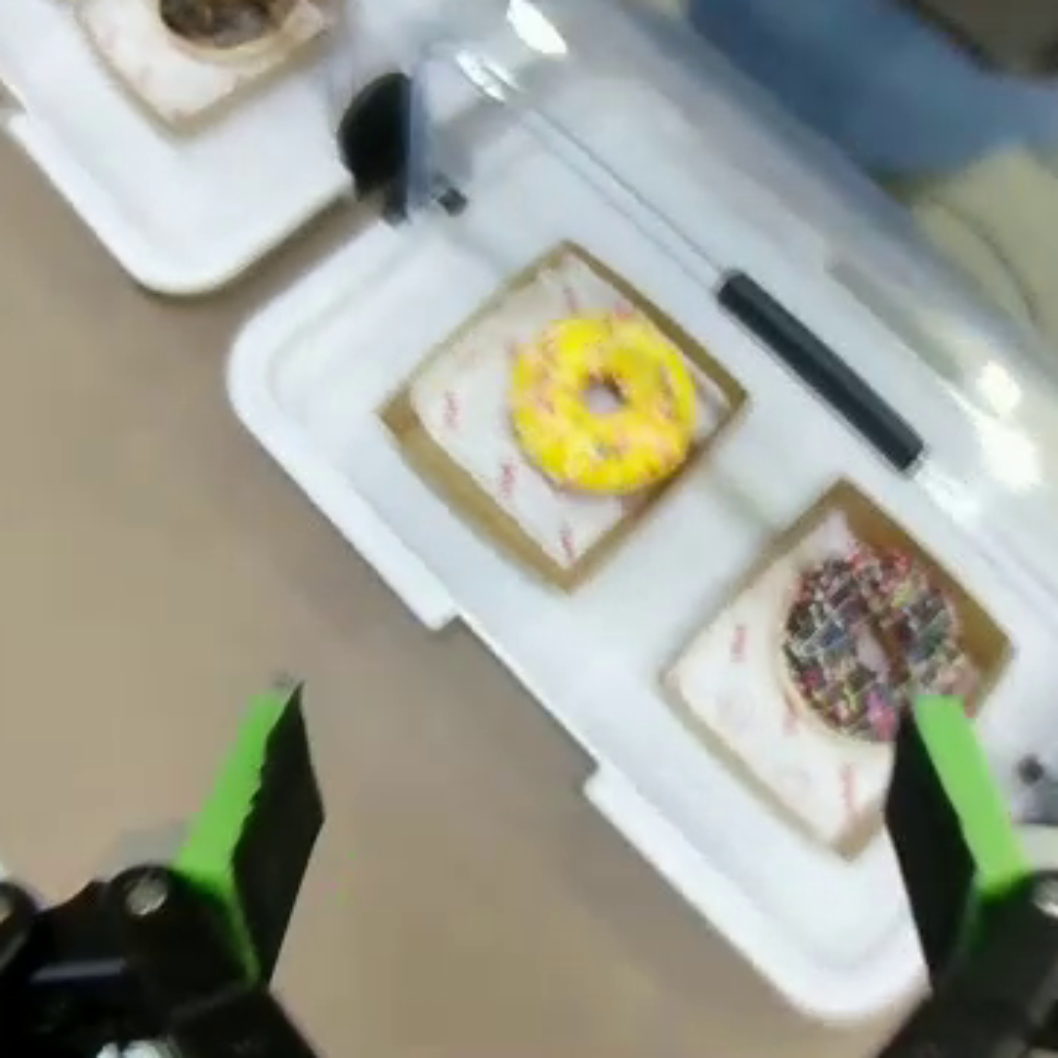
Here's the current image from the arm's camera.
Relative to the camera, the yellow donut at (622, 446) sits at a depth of 20.1 inches.
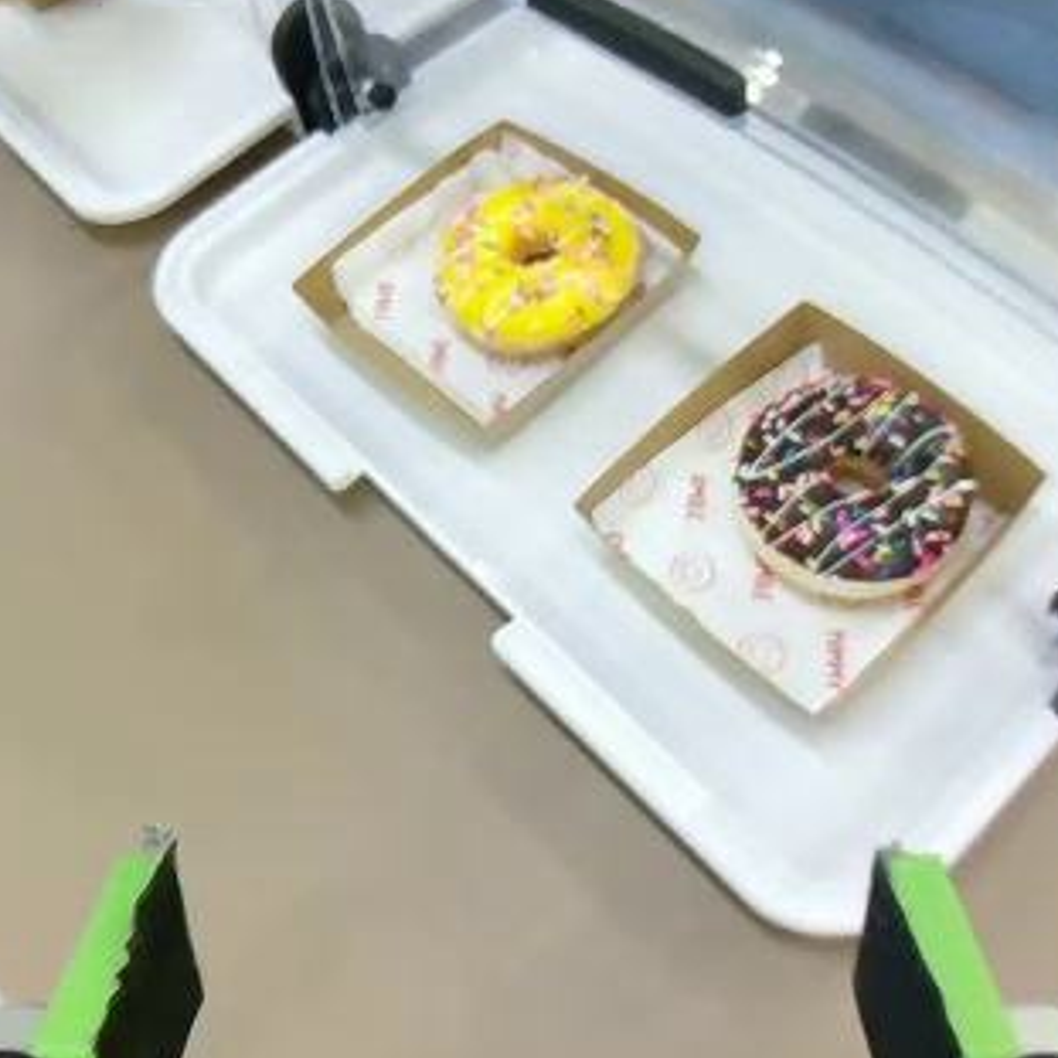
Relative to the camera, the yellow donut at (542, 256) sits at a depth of 21.7 inches.
